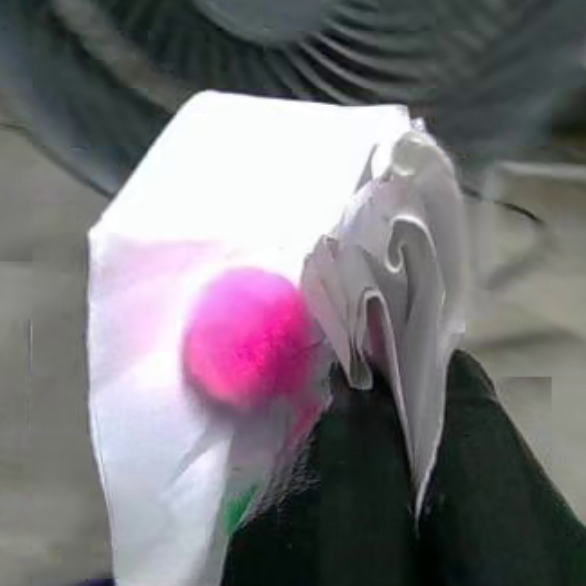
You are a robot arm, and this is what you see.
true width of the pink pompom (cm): 2
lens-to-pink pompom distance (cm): 11
